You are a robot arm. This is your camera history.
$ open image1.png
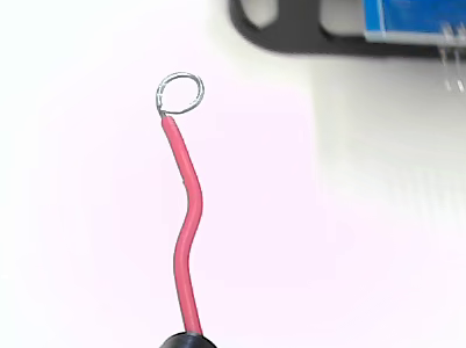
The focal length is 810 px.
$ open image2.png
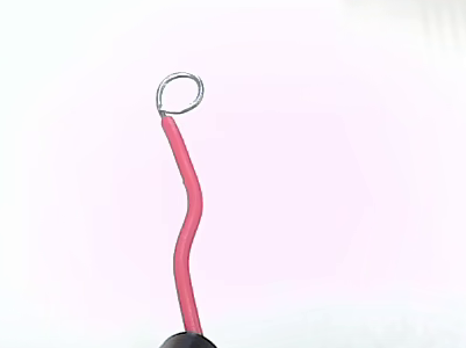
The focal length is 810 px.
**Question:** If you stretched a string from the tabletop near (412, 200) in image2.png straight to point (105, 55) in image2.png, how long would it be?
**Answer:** I get 118 mm.

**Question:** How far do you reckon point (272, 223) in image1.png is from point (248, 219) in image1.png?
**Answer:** I'd say 10 mm.

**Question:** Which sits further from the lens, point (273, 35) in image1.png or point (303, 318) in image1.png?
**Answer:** point (273, 35) in image1.png

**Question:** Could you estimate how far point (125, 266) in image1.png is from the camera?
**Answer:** Maybe 320 mm.

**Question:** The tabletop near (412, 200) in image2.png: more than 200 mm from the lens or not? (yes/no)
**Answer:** Yes.

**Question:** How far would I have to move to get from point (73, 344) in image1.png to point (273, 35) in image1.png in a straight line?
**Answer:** ~164 mm

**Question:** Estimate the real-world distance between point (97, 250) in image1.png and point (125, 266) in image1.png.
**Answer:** They're about 14 mm apart.

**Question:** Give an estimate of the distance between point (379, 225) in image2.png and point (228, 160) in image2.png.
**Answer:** Looks like 52 mm.

